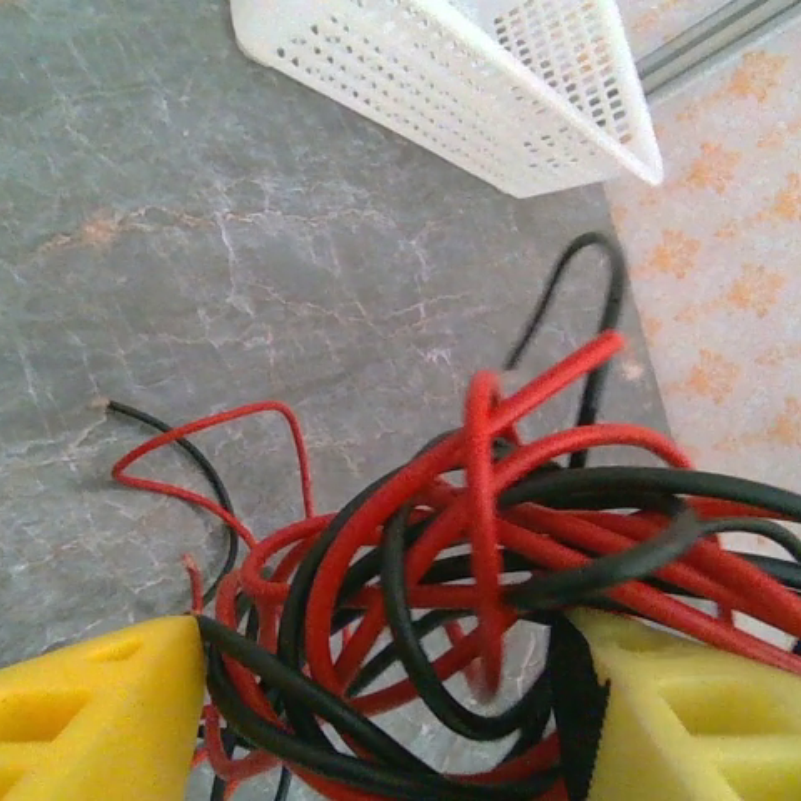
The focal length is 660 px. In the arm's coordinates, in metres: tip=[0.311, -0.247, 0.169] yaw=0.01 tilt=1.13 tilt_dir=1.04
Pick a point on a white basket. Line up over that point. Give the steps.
White basket: pixel (514, 90)
Where the gripper would land: (384, 645)
Offset right in the image ≈ 0.157 m
Offset up in the image ≈ 0.288 m
Image right, in the arm's axes = (cos(yaw), sin(yaw)) = (cos(0.01), sin(0.01)) = (1.000, 0.010)
Image up, in the arm's axes = (-sin(yaw), cos(yaw)) = (-0.010, 1.000)
Move = offset right × image right + offset up × image up = 0.157 × (1.000, 0.010) + 0.288 × (-0.010, 1.000) = (0.154, 0.290) m
Goal = tip + move = (0.311, -0.247) + (0.154, 0.290) = (0.465, 0.043) m
Length of the move = √(0.154² + 0.290²) = 0.328 m
Lined up before moving (within 0.02 m)? 0.328 ≥ 0.02, so no
